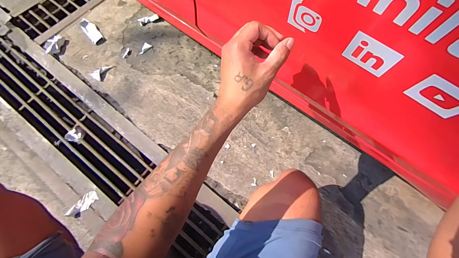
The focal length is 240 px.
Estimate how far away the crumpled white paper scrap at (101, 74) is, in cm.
84.2
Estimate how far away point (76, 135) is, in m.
0.797
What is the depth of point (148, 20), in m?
0.938
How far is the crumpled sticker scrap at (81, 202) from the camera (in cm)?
71.0
